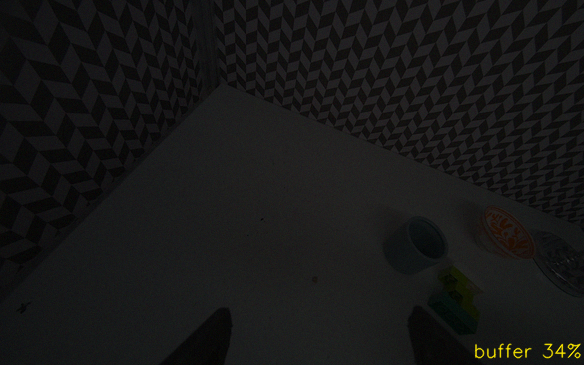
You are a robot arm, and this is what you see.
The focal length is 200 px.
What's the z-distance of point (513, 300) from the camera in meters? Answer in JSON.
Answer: {"value_m": 0.399}
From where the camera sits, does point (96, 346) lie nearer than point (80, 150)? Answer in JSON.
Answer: {"value": true}
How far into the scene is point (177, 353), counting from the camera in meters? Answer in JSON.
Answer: {"value_m": 0.064}
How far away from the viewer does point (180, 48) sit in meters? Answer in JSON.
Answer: {"value_m": 0.415}
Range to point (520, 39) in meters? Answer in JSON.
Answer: {"value_m": 0.375}
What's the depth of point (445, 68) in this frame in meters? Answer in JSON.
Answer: {"value_m": 0.432}
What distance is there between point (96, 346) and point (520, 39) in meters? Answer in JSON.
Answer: {"value_m": 0.769}
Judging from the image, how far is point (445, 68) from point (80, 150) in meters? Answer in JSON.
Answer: {"value_m": 0.661}
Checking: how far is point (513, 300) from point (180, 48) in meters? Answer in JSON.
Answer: {"value_m": 0.817}
